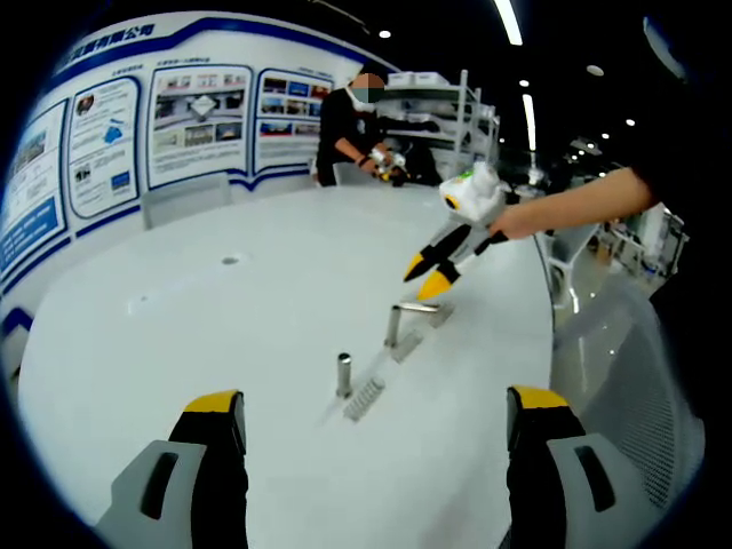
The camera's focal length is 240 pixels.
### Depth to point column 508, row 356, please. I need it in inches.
About 11.3 inches

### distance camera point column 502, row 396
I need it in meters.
About 0.229 meters

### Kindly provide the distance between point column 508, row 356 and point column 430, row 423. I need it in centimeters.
About 15.9 centimeters

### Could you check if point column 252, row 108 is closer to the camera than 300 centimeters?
Yes

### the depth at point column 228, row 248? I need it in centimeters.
About 50.5 centimeters

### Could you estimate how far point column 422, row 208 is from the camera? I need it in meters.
About 1.006 meters

